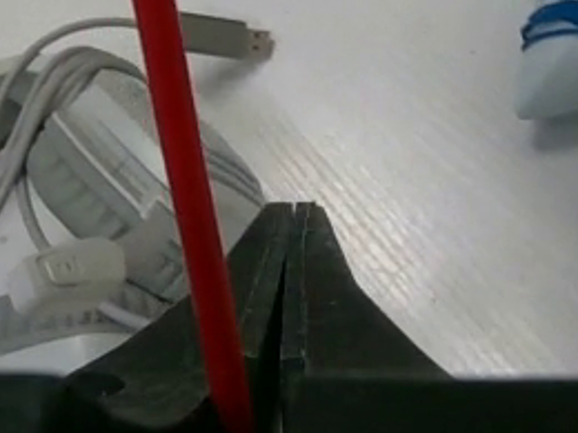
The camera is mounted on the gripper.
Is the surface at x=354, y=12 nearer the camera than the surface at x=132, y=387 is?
no
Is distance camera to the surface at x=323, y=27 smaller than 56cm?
yes
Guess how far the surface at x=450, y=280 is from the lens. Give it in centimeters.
33.9cm
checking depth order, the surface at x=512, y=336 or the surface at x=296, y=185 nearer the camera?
the surface at x=512, y=336
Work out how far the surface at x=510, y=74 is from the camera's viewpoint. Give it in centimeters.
36.1cm
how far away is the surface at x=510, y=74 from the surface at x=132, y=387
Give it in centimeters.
31.4cm
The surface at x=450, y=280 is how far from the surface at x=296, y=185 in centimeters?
7.8cm
